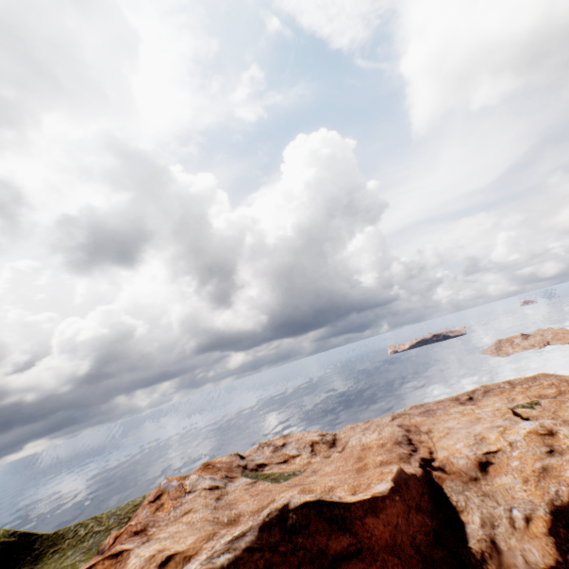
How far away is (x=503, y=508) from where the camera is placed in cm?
2250

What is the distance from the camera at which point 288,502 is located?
55.3ft

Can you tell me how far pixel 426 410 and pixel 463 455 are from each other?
1606 cm

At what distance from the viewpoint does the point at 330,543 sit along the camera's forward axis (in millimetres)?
16160

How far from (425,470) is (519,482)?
7.13 meters

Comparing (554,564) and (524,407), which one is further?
(524,407)

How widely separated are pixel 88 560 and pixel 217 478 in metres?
10.2

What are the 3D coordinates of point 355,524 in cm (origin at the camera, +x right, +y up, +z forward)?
(399, -1353, 1710)

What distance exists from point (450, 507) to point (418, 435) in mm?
13946

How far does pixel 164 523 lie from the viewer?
65.1 ft

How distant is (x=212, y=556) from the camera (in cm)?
1454

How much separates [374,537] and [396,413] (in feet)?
97.1

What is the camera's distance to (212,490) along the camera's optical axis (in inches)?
946

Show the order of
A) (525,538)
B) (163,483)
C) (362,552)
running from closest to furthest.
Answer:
(362,552) < (525,538) < (163,483)

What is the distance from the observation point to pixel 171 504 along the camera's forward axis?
74.7 feet

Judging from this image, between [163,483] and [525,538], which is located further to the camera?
[163,483]

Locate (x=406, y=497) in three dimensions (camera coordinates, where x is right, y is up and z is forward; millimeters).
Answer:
(8635, -15172, 21483)

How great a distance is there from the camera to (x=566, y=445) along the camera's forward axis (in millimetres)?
27171

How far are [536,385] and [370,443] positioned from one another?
123 feet

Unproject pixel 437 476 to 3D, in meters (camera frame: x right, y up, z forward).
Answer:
(13.74, -17.29, 27.18)

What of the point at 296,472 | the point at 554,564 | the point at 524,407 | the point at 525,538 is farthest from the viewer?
the point at 524,407

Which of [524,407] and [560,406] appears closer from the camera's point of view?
[560,406]

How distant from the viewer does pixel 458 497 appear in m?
24.8
